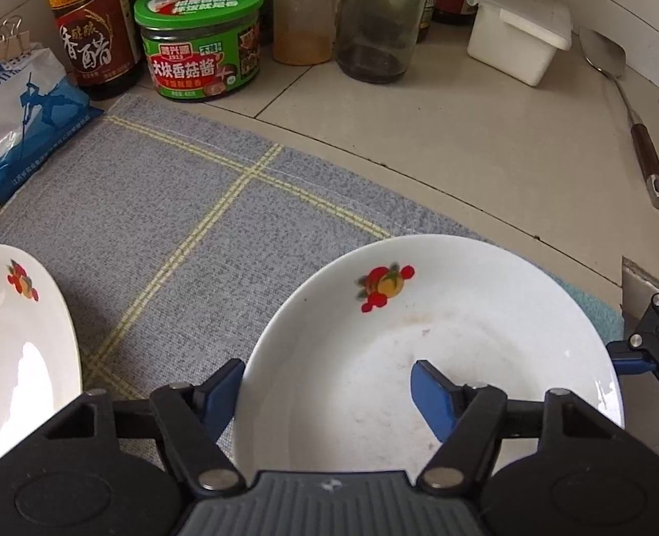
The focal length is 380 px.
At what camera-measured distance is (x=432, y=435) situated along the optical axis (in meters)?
0.151

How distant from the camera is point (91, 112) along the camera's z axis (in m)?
0.245

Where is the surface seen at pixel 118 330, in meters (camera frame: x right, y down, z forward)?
(-0.109, 0.032, 0.175)

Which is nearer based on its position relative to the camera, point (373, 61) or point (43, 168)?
point (43, 168)

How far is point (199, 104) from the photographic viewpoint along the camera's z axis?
27.2cm

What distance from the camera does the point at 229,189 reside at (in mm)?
225

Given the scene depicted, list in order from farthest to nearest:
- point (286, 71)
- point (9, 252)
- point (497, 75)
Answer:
point (497, 75)
point (286, 71)
point (9, 252)

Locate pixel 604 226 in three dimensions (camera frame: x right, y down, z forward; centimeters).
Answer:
(21.7, -3.4, 24.5)

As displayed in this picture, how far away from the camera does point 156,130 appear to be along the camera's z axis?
251 millimetres

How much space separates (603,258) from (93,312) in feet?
1.092

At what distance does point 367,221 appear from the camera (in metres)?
0.219

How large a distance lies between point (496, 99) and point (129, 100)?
0.327m

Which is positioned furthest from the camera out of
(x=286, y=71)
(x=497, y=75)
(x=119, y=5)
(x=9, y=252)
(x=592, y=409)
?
(x=497, y=75)

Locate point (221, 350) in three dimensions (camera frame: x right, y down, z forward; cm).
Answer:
(-5.2, 3.9, 17.6)

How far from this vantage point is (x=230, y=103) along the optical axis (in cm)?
27.4

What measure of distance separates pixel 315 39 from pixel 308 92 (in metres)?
0.056

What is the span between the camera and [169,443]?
0.069m

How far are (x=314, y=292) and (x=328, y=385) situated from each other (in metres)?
0.040

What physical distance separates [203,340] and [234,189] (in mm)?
96

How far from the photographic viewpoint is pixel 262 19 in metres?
0.289

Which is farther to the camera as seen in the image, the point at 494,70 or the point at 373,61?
the point at 494,70

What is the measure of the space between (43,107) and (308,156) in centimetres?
21.0
